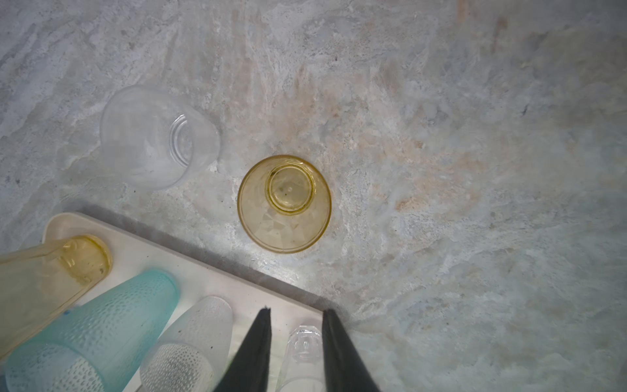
Question: If you covered the half of the photo that does show the part of the tray seen at x=136, y=253, which half would stay visible, right or left?
Answer: right

Question: To group a napkin with the tray seen at x=136, y=253, which side of the photo, right or left, should it be placed on?
Answer: left

